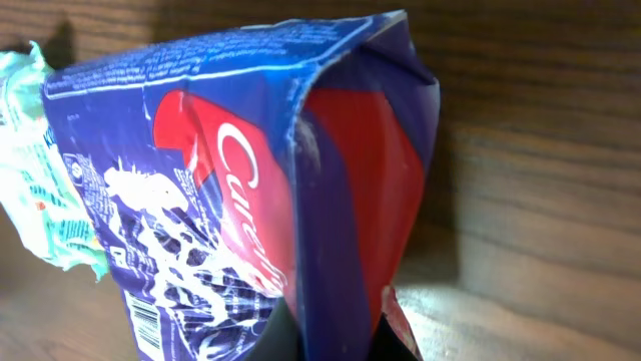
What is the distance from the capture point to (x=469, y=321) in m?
0.133

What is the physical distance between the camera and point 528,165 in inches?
4.02

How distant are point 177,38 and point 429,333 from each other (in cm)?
16.5

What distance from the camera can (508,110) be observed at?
0.098 meters

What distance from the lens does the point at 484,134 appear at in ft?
0.339

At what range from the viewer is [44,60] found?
15.9 cm

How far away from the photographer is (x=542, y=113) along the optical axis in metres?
0.095

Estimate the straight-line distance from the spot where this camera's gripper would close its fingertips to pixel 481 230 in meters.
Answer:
0.065

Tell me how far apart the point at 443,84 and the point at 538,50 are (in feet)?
0.085

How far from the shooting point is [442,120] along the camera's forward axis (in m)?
0.107

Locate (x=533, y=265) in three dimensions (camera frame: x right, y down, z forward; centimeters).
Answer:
(7.6, 3.0, 11.4)

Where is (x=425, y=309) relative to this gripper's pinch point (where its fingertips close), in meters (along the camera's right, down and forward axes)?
(0.046, 0.021, 0.044)

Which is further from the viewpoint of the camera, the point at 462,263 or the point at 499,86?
the point at 462,263

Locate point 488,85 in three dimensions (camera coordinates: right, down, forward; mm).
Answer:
(52, -28, 98)

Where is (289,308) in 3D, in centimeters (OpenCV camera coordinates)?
(-0.6, 2.6, 6.5)

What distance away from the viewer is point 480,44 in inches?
3.72

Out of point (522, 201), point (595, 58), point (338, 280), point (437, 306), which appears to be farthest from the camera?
point (437, 306)

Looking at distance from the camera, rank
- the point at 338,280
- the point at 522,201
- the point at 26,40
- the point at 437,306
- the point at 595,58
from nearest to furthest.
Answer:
1. the point at 338,280
2. the point at 595,58
3. the point at 522,201
4. the point at 437,306
5. the point at 26,40

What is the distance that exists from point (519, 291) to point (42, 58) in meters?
0.237

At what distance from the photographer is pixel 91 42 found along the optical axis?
0.153 metres

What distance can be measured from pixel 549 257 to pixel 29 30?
0.256m

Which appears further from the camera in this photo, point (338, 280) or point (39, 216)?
point (39, 216)

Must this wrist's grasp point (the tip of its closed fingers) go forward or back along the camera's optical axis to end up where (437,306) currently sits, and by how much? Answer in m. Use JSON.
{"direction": "forward", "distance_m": 0.041}

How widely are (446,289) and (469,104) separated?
7.4 centimetres

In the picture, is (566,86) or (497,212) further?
(497,212)

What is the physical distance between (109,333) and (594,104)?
1.140 feet

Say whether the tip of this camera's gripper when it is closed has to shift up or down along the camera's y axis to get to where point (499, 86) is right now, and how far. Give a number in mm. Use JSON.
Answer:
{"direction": "up", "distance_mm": 63}
